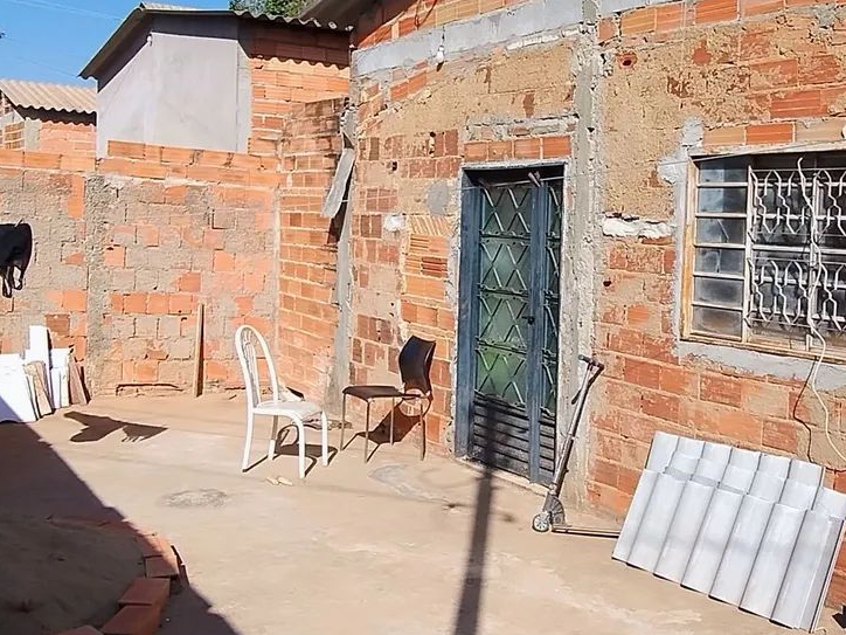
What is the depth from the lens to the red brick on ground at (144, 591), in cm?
416.4
